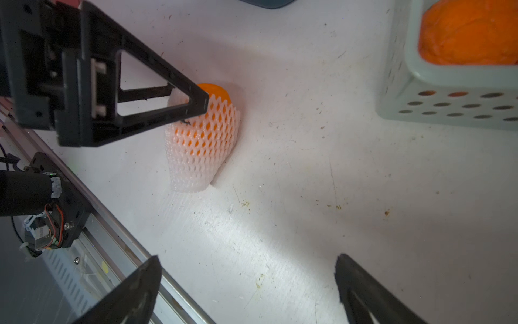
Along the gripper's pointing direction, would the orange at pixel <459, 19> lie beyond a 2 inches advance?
Yes
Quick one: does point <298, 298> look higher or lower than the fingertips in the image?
Lower
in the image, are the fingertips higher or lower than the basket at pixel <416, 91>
Lower
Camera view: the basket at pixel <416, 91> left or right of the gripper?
Right
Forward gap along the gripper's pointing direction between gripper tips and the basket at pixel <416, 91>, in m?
0.056 metres
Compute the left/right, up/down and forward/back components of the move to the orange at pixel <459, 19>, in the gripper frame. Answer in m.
Right by 0.132 metres / up by 0.112 metres / forward by 0.079 metres
